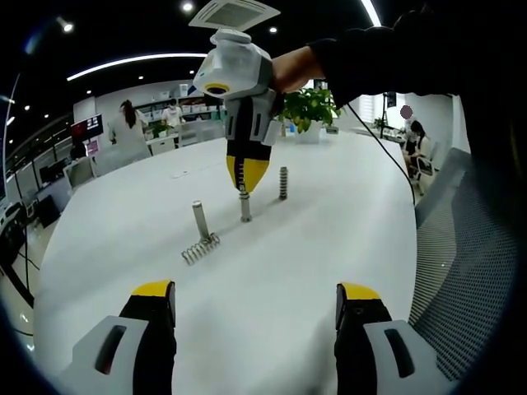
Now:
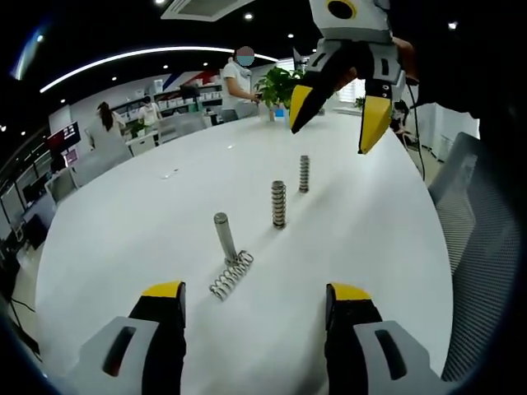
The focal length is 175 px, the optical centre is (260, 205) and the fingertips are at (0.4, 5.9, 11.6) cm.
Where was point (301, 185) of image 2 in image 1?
[281, 193]
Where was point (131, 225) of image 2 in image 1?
[140, 210]
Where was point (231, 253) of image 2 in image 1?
[204, 233]
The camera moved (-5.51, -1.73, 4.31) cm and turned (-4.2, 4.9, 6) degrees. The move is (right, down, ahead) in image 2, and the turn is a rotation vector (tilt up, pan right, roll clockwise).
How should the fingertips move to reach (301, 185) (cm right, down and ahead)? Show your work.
In image 1: (281, 193)
Lens distortion: small
Corrected for the turn = (281, 193) rotated by (4.2, -4.9, -6) degrees = (264, 179)
Shift in x = 264 − 301 = -37 px
Pixels from centre = 264 − 260 = 4 px
Depth = (focal length × move right − pixels from centre × move ahead) / shift = (175 × (-5.51) − 4 × 4.31) / (-37) = (-964.25 − 17.24) / (-37) = -981.49 / (-37) = 26.5 cm
Right of the camera ≈ 6.5 cm
Down from the camera ≈ -3.0 cm
Offset = (right, down, depth) − fingertips = (6.5, -3.0, 26.5) − (0.4, 5.9, 11.6) = (6.1, -8.9, 14.9) cm
Between the fingers? no
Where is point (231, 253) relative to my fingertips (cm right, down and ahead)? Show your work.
In image 1: (204, 233)
Lens distortion: too large to triangulate
Depth by eye ≈ 15.9 cm
Right of the camera ≈ -2.7 cm
Down from the camera ≈ 4.6 cm
Offset = (right, down, depth) − fingertips = (-2.7, 4.6, 15.9) − (0.4, 5.9, 11.6) = (-3.1, -1.3, 4.3) cm
Between the fingers? no
